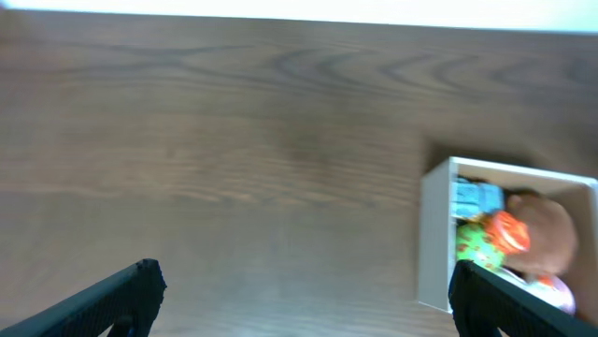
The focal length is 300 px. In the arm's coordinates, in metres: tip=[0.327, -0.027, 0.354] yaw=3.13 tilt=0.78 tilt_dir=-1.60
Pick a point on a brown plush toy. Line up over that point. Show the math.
Brown plush toy: at (545, 261)
Where the gripper would land: (293, 271)
Gap right in the image ≈ 0.314 m
Gap up in the image ≈ 0.014 m
Image right, in the arm's axes = (cos(yaw), sin(yaw)) = (cos(3.13), sin(3.13)) = (-1.000, 0.012)
Image up, in the arm's axes = (-sin(yaw), cos(yaw)) = (-0.012, -1.000)
Move = gap right · image right + gap up · image up = 0.314 · (-1.000, 0.012) + 0.014 · (-0.012, -1.000) = (-0.314, -0.010) m
Target = tip + move = (0.327, -0.027) + (-0.314, -0.010) = (0.013, -0.037) m
Distance to move = √((-0.314)² + (-0.010)²) = 0.314 m
Lined up before moving (within 0.02 m)? 0.314 ≥ 0.02, so no
